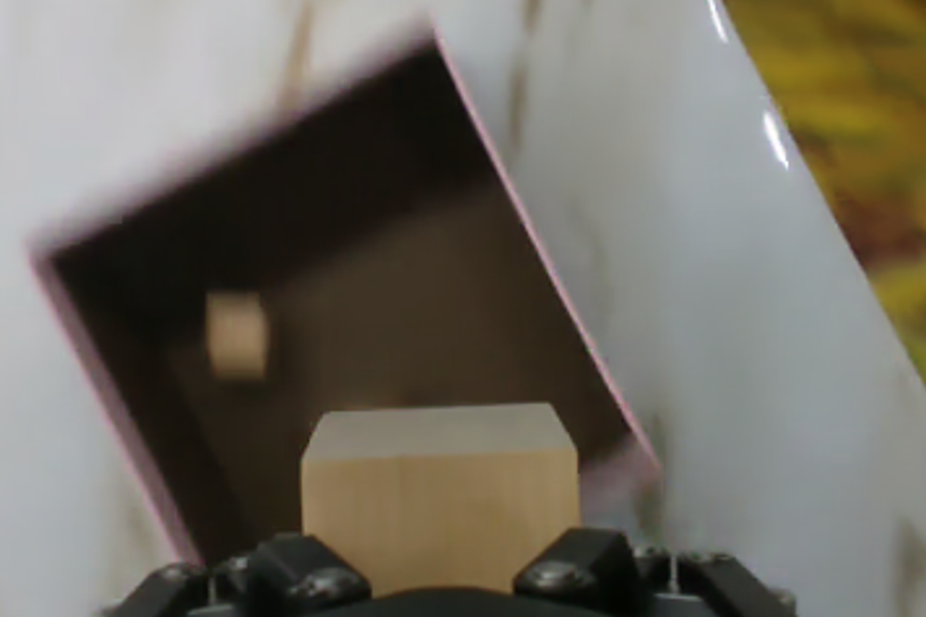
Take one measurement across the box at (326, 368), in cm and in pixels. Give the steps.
Real size ≈ 15.4 cm
Opposite edges: (136, 467), (543, 257)
Size in pixels = √((543 - 136)² + (467 - 257)²) = 458 px
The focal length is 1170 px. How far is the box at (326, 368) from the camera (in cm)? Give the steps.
Depth = focal length · real size / size in pixels = 1170 · 15.4 / 458 = 39.3 cm
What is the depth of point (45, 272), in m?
0.366
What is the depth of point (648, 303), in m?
0.419
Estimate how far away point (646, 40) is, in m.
0.418
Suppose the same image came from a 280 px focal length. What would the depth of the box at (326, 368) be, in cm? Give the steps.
Depth = focal length · real size / size in pixels = 280 · 15.4 / 458 = 9.4 cm
